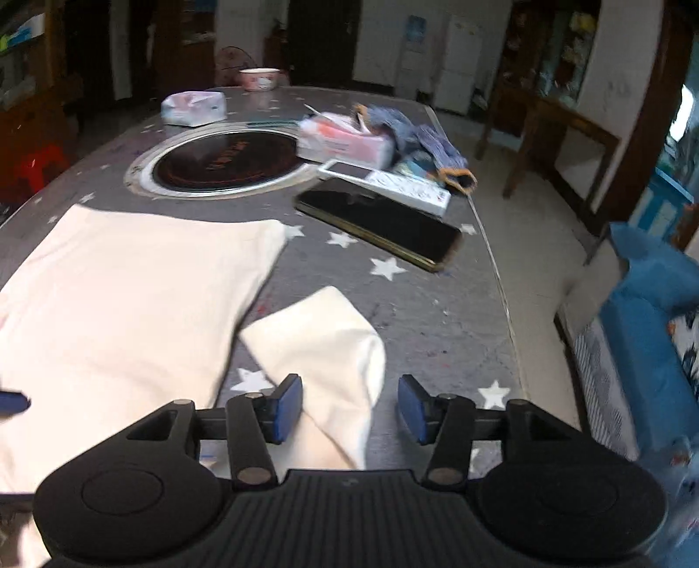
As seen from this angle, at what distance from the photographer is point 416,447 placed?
0.545 feet

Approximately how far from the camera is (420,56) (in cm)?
338.9

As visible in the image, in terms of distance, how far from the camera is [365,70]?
3.68m

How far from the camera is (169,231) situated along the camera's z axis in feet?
0.85

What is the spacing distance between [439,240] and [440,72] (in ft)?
14.12

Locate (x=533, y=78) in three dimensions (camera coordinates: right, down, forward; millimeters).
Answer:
(2294, -2773, 2824)

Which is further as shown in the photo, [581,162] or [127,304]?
[581,162]

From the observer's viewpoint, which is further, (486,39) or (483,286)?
(486,39)

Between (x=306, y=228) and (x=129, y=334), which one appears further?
(x=306, y=228)

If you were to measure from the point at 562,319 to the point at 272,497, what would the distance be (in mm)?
1372

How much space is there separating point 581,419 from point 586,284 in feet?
1.60

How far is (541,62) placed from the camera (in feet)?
8.67

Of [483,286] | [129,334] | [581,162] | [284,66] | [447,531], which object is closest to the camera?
[447,531]

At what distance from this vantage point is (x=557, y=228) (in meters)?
1.80

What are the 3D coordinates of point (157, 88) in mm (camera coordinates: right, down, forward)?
(-2143, -2391, 2579)

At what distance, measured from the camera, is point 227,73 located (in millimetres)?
3027

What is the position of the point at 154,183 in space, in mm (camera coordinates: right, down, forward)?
(-251, -153, 345)

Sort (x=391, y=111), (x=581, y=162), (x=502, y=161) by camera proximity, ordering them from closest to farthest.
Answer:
(x=391, y=111)
(x=581, y=162)
(x=502, y=161)

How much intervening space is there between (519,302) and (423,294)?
47.14 inches

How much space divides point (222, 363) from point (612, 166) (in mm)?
2561

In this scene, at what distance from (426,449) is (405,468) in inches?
0.70

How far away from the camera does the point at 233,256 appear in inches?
9.55

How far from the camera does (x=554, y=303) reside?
1272 millimetres
